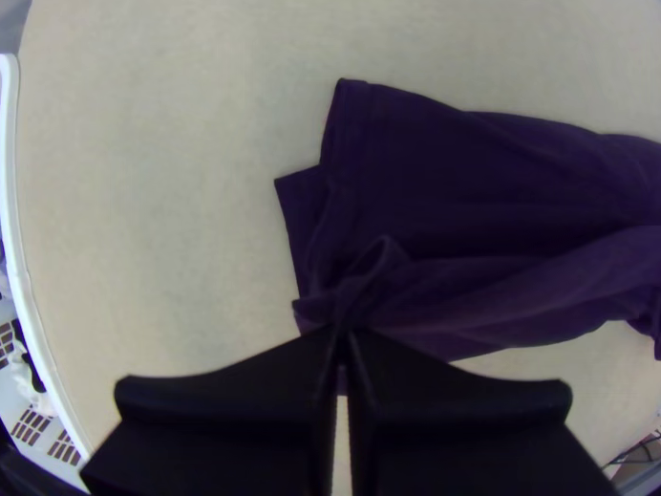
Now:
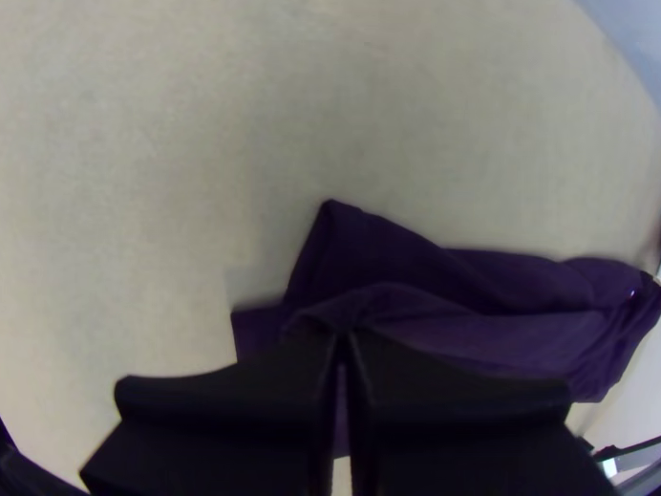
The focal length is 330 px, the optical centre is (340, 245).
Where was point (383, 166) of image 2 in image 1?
[382, 53]
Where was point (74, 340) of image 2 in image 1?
[150, 231]
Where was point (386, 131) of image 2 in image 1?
[377, 29]
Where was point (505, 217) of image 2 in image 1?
[514, 86]
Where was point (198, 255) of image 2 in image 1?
[249, 136]
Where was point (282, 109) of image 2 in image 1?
[295, 29]
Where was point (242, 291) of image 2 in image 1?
[284, 161]
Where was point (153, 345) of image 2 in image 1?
[216, 221]
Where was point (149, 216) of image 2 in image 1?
[211, 115]
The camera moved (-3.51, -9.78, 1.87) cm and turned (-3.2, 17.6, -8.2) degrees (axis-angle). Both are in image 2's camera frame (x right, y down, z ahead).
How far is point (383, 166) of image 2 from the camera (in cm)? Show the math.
Match in image 1: (382, 53)
Lens distortion: too large to triangulate
Depth: about 17.1 cm
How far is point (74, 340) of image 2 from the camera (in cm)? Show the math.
Match in image 1: (150, 231)
Lens distortion: too large to triangulate
Depth: about 13.7 cm
